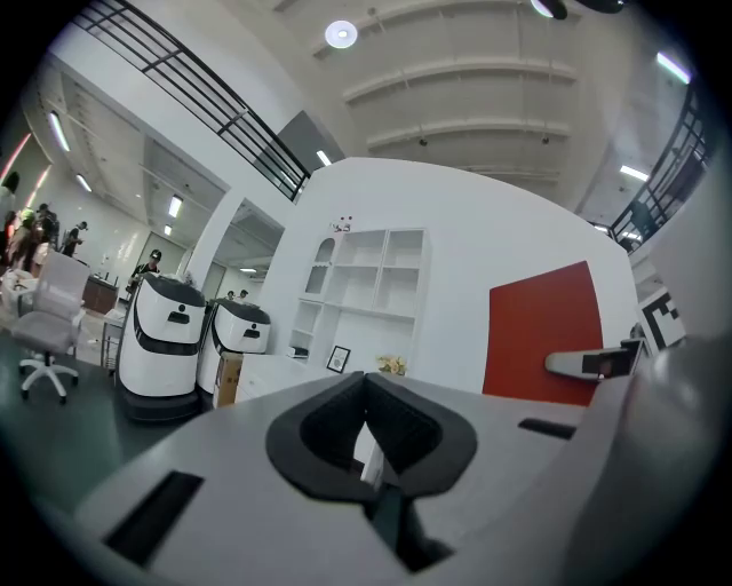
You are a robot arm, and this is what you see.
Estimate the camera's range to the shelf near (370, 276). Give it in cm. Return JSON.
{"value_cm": 145.4}
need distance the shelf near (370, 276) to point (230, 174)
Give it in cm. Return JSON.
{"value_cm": 218.0}
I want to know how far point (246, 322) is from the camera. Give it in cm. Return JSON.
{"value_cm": 137.2}
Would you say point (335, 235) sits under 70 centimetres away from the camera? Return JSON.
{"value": false}
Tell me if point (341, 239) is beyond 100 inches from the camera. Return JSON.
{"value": false}
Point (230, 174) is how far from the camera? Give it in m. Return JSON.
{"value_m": 1.595}
